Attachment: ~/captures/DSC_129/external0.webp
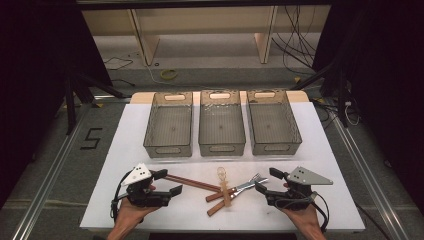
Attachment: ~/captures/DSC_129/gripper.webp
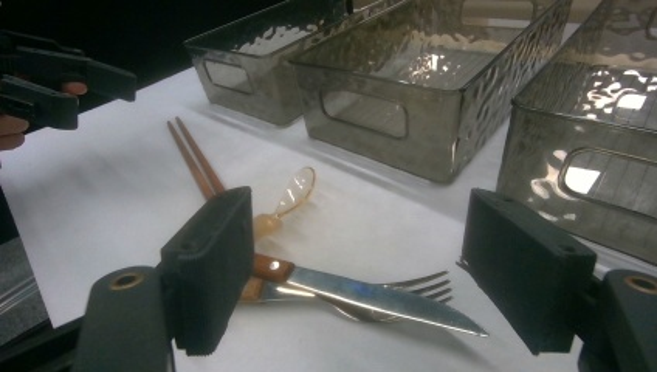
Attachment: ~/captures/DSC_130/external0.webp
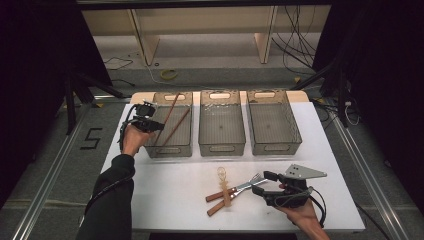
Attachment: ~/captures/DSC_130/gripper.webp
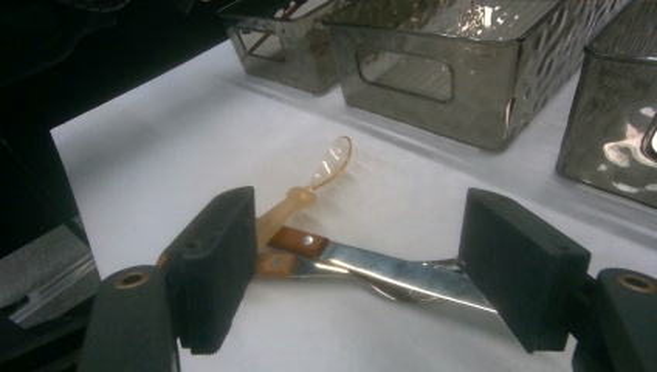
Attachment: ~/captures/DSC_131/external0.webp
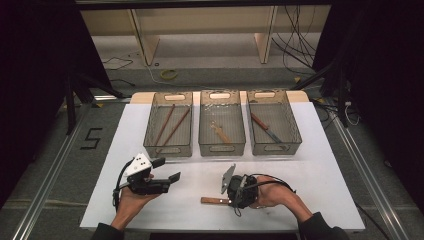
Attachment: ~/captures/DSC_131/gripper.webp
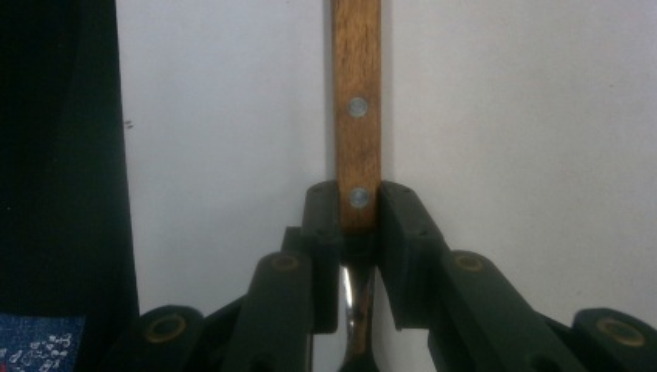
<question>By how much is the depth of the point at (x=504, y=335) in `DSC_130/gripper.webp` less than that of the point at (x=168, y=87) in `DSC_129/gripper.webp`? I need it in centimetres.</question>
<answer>34.5 cm</answer>
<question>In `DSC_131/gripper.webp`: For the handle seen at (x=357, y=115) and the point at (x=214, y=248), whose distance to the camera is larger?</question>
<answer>the point at (x=214, y=248)</answer>
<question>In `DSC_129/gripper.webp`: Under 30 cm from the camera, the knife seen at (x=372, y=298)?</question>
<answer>yes</answer>
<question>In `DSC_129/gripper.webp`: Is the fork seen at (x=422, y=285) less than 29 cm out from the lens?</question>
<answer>yes</answer>
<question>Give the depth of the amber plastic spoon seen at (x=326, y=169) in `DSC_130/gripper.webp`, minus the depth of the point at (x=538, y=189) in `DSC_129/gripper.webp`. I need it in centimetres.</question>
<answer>6.0 cm</answer>
